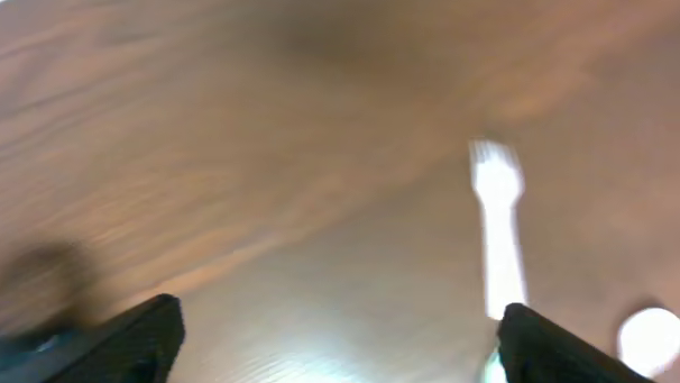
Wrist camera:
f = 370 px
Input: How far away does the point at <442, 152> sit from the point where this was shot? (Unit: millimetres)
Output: 335 mm.
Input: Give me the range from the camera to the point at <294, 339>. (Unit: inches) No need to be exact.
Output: 13 in.
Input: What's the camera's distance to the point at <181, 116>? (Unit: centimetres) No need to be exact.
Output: 35 cm.
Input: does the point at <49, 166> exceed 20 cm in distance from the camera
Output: Yes.
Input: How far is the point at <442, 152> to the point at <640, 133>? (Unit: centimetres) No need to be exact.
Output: 18 cm.
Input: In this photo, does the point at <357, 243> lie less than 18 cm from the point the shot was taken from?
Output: No.
